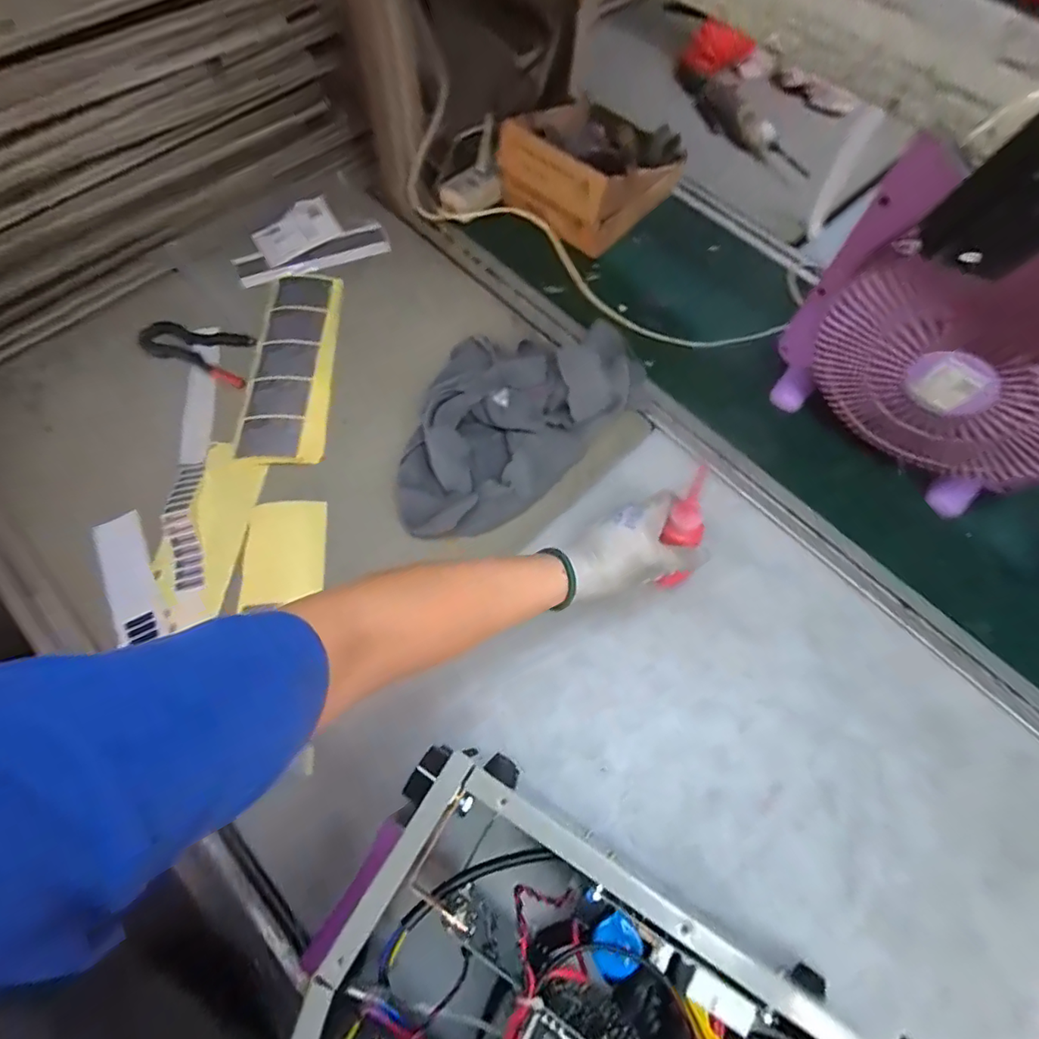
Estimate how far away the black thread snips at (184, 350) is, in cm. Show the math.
Edges: (153, 322), (252, 347)
Physical size ≈ 12.4 cm
Apparent size = sqrt((252 - 153)^2 + (347 - 322)^2) = 102 px
Focal length ≈ 530 px
Distance = focal length * physical size / apparent size = 530 * 12.4 / 102 = 64.4 cm
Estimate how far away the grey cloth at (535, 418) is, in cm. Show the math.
Edges: (405, 529), (610, 324)
Physical size ≈ 33.7 cm
Apparent size = sqrt((610 - 405)^2 + (529 - 324)^2) = 290 px
Distance = focal length * physical size / apparent size = 530 * 33.7 / 290 = 61.6 cm
